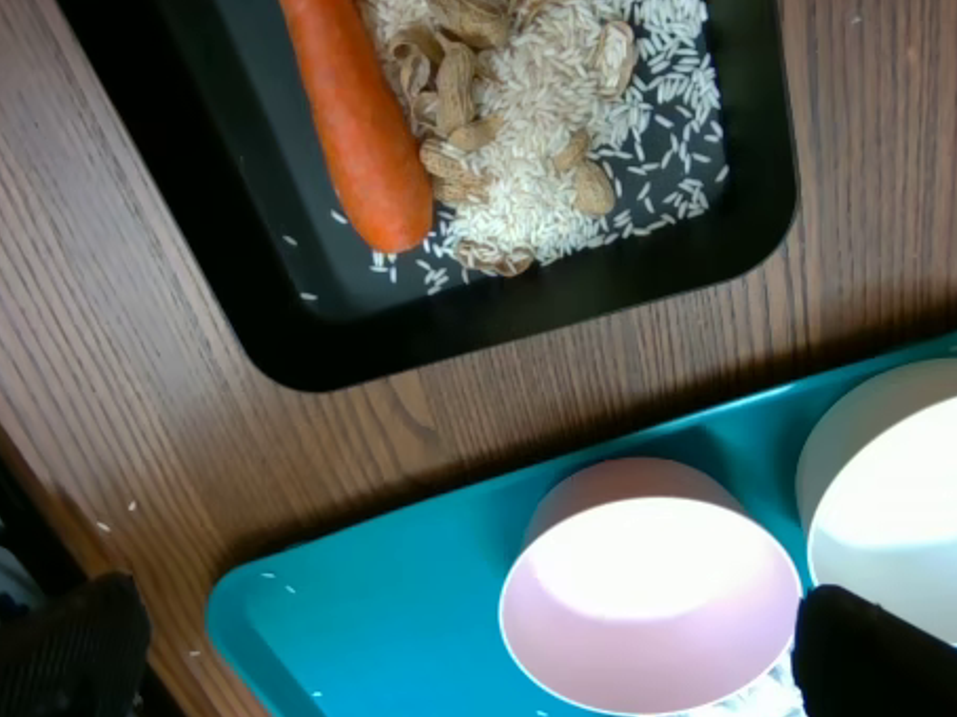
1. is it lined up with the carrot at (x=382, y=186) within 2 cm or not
no
